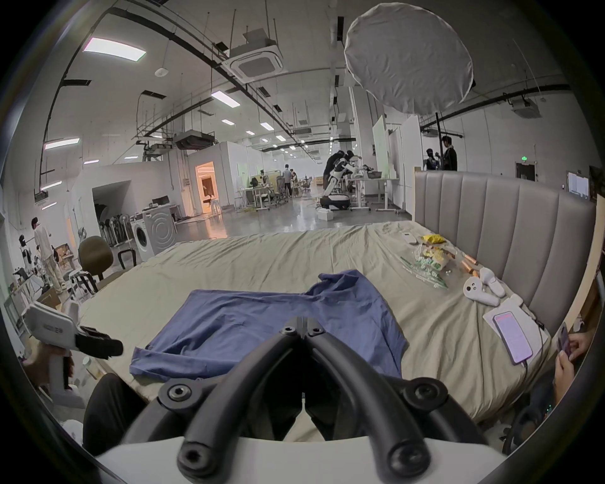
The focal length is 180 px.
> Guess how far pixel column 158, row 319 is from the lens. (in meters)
I'd estimate 0.433 meters.
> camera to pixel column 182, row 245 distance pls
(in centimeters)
Close to 124.1 centimeters.
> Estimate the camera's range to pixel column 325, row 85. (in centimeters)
Depth: 515.1 centimeters.
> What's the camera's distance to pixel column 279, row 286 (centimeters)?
Roughly 58.9 centimeters from the viewpoint.
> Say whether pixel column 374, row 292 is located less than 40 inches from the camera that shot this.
Yes
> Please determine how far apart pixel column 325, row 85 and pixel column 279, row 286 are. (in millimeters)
Somewhere around 7771 millimeters.
